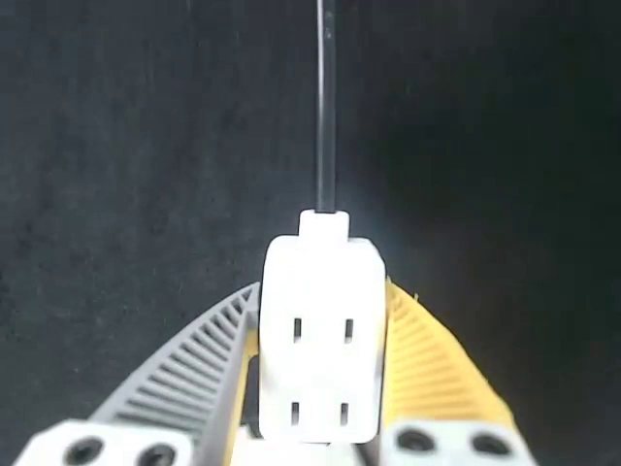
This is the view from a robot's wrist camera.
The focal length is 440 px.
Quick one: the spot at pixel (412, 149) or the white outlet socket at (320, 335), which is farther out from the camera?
The spot at pixel (412, 149)
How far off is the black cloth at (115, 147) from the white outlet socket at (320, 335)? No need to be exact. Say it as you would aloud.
Thirteen centimetres
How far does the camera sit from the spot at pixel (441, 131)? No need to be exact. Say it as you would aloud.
Eighteen centimetres
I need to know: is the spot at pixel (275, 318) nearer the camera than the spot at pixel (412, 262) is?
Yes
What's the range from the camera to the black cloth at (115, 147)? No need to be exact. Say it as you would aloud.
Nineteen centimetres
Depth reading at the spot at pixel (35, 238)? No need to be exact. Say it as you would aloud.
Twenty centimetres
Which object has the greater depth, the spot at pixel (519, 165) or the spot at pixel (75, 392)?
The spot at pixel (75, 392)
